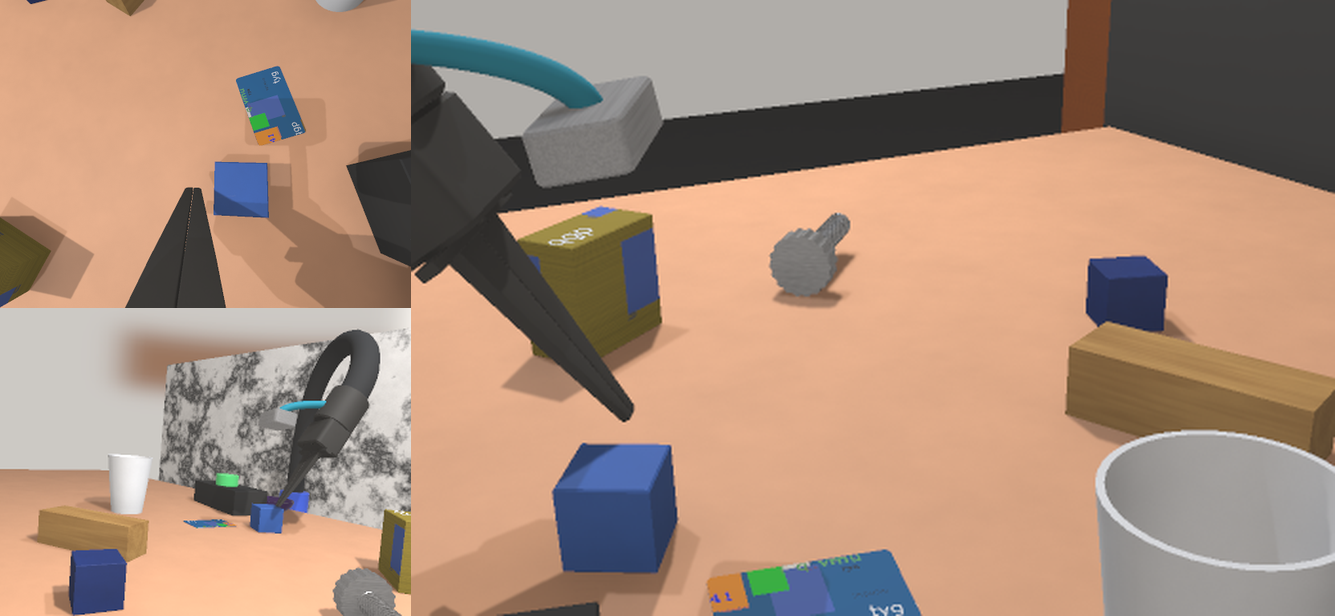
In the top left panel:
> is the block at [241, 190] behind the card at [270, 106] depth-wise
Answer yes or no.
no
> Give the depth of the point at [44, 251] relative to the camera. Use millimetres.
It's 178 millimetres away.
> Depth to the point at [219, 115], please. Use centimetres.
I'd estimate 19.2 centimetres.
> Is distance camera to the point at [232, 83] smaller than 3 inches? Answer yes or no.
no
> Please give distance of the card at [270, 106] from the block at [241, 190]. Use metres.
My estimate is 0.109 metres.
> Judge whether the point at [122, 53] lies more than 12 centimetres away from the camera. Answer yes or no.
yes
